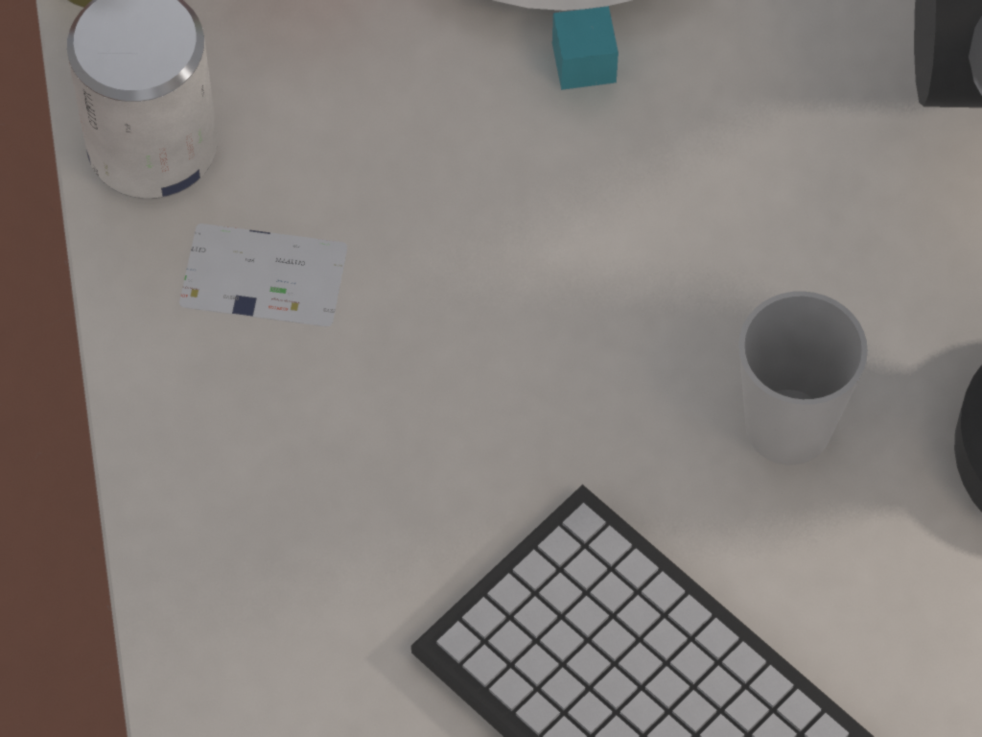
distance camera to the block @ <585, 47>:
186 cm
measured depth of pixel <117, 79>:
176 cm
est. distance the can @ <143, 94> to the block @ <585, 47>:
26 cm
